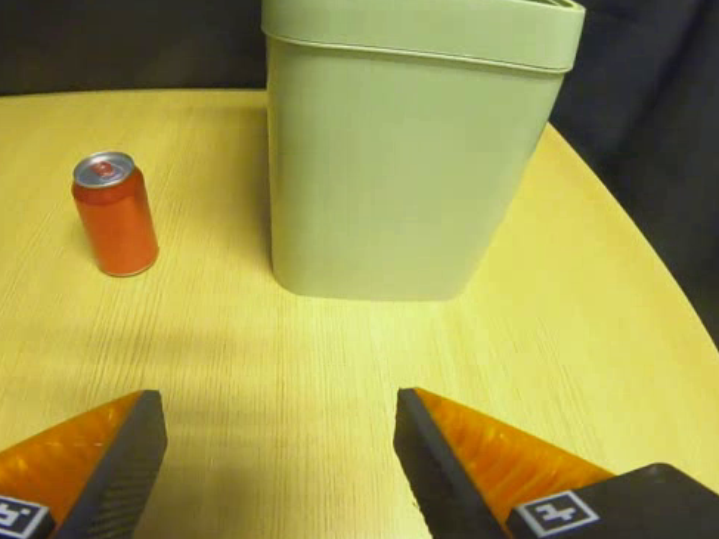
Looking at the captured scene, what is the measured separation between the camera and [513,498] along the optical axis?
0.095 meters

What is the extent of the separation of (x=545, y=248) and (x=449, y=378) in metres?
0.215

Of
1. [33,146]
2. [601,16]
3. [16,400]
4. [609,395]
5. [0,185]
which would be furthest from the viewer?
[601,16]

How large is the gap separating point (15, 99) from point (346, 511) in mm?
813

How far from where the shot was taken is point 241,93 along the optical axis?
0.653 meters

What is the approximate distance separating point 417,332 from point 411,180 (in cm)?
15.5

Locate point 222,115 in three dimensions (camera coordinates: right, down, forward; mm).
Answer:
(-186, -238, 604)

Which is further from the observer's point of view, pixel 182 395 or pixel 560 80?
pixel 182 395

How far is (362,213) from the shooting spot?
1.112 ft

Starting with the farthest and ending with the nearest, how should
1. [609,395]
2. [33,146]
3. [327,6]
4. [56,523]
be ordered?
[33,146]
[609,395]
[327,6]
[56,523]

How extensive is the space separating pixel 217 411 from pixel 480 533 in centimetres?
27.8

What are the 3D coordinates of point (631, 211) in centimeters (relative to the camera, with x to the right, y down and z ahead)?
(53.3, -10.2, 81.2)

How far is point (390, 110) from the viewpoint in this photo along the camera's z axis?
0.270 meters

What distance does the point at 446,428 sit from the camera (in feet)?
0.432

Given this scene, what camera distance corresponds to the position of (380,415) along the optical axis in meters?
0.345

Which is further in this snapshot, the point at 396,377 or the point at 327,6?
the point at 396,377

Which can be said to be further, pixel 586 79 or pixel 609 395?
pixel 586 79

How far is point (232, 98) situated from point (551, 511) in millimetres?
697

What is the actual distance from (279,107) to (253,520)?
0.308 meters

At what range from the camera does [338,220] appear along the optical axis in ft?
1.130

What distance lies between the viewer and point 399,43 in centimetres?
23.2

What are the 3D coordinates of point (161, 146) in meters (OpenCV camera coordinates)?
(-0.246, -0.171, 0.541)

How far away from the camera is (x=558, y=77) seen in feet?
0.855
